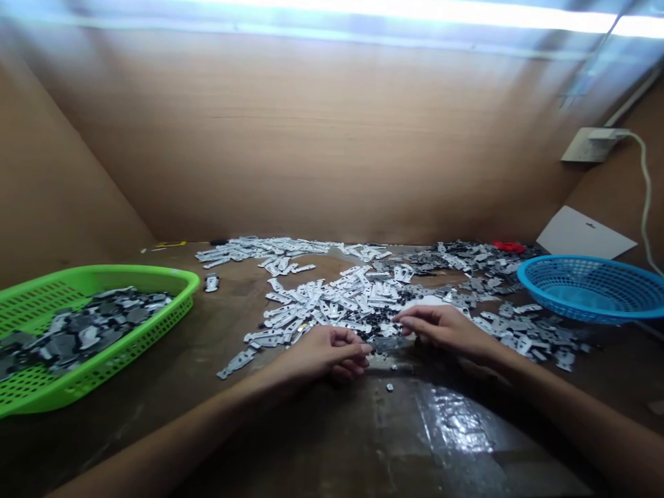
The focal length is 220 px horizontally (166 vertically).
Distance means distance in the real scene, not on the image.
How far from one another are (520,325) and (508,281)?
16.9 centimetres

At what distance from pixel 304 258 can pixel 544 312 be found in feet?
1.906

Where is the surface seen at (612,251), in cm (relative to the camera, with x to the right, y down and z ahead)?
(65.0, 0.8, 40.1)

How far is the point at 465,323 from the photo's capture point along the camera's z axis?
26.3cm

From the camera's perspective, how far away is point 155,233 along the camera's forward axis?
2.388 feet

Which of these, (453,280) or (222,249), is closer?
(453,280)

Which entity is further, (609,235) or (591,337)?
(609,235)

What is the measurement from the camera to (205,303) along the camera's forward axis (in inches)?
19.16

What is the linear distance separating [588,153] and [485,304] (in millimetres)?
537

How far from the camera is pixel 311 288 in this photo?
1.617ft

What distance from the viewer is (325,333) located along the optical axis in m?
0.303

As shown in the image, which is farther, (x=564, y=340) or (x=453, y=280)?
(x=453, y=280)

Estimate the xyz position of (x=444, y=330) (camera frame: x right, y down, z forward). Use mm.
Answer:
(146, 142, 263)

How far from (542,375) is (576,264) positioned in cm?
42.3

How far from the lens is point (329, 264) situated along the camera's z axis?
1.947ft

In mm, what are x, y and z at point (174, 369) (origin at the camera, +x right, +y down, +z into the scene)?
(-223, 230, 361)

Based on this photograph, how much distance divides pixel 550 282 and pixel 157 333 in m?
0.799

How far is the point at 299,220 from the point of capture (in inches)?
25.93

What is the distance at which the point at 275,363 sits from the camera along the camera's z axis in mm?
258

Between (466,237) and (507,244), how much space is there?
0.120m

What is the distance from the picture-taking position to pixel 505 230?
606mm
